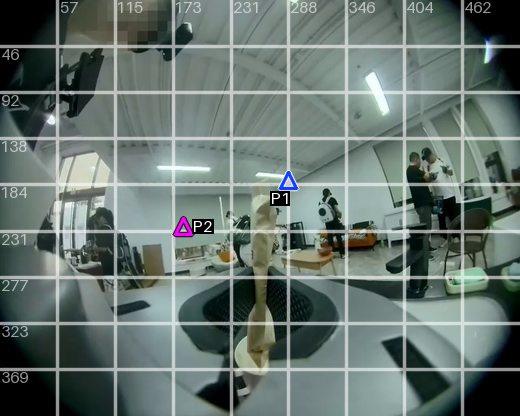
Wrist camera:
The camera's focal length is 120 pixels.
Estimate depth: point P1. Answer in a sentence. The depth is 4.9 m.
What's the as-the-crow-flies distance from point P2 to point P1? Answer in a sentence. It comes to 4.3 m.
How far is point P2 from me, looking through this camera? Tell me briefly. Depth: 3.6 m.
